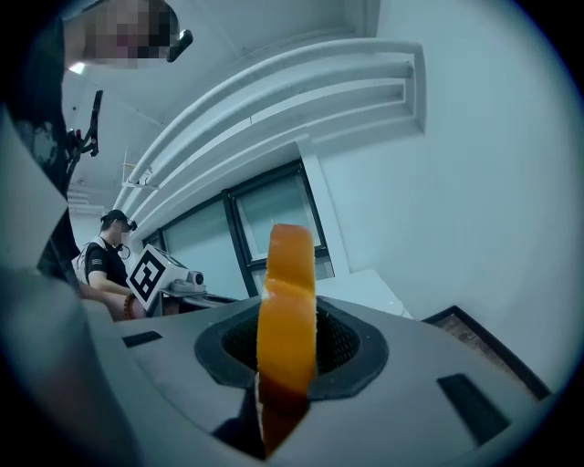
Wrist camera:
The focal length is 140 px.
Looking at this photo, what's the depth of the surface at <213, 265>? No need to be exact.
1.61 m.

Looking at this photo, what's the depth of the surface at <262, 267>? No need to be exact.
1.38 m.

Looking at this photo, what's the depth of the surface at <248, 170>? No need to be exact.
1.14 m.

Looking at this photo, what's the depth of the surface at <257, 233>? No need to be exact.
1.41 m.

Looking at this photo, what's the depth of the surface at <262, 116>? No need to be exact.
0.83 m.

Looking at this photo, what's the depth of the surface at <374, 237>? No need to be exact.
0.86 m.

